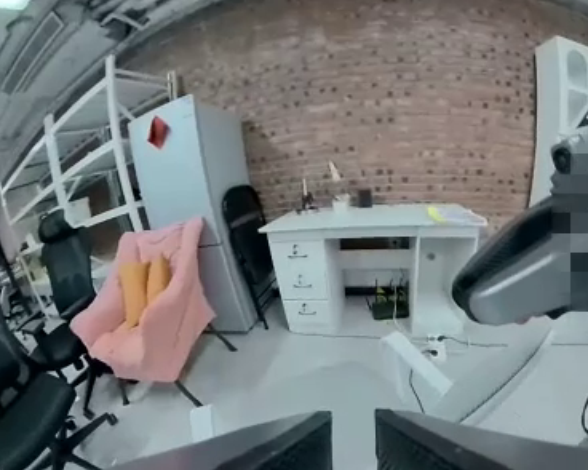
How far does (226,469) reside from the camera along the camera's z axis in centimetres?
5.2

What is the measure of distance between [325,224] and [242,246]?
0.575 meters

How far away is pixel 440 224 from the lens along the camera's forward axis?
1033 mm

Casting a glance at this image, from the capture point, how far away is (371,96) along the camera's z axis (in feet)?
5.004

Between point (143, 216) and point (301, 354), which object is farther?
point (143, 216)

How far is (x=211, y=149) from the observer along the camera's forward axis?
1.450 m

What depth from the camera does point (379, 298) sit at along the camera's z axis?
1.729 metres

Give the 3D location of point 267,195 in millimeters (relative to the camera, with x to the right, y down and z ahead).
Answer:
(-208, -308, 1959)

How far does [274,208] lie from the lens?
196.9cm

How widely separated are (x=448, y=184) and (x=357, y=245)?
0.808 meters

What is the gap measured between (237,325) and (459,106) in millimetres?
2147

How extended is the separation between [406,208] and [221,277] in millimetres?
1267

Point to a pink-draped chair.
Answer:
(149,298)

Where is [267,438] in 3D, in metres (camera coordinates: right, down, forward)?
(-0.013, 0.071, 0.068)

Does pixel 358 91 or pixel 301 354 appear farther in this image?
pixel 358 91

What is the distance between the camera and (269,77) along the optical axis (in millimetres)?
1714

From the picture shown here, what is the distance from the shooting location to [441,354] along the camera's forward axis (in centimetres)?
104.7

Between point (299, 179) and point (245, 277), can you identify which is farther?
point (299, 179)
